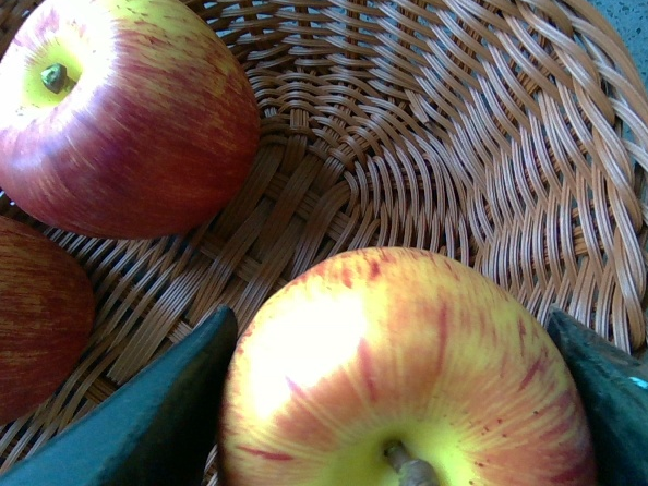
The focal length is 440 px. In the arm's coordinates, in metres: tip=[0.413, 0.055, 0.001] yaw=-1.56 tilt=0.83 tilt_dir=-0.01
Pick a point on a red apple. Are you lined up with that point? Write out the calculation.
Red apple: pixel (47, 298)
Spot straight below the gripper: (386, 321)
Error right in the image ≈ -0.098 m
Error up in the image ≈ 0.007 m
Image right, in the arm's axes = (cos(yaw), sin(yaw)) = (cos(-1.56), sin(-1.56)) = (0.011, -1.000)
Image up, in the arm's axes = (-sin(yaw), cos(yaw)) = (1.000, 0.011)
Move = error right × image right + error up × image up = -0.098 × (0.011, -1.000) + 0.007 × (1.000, 0.011) = (0.006, 0.098) m
Target = tip + move = (0.413, 0.055) + (0.006, 0.098) = (0.419, 0.153) m
Length of the move = √(0.006² + 0.098²) = 0.098 m
Lined up (within 0.02 m)? 0.098 ≥ 0.02, so no
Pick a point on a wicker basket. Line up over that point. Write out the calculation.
Wicker basket: pixel (456, 110)
Spot straight below the gripper: (386, 321)
Error right in the image ≈ 0.031 m
Error up in the image ≈ 0.081 m
Image right, in the arm's axes = (cos(yaw), sin(yaw)) = (cos(-1.56), sin(-1.56)) = (0.011, -1.000)
Image up, in the arm's axes = (-sin(yaw), cos(yaw)) = (1.000, 0.011)
Move = error right × image right + error up × image up = 0.031 × (0.011, -1.000) + 0.081 × (1.000, 0.011) = (0.081, -0.030) m
Target = tip + move = (0.413, 0.055) + (0.081, -0.030) = (0.494, 0.025) m
Length of the move = √(0.081² + (-0.030)²) = 0.086 m
Lined up before the move (within 0.02 m)? 0.086 ≥ 0.02, so no
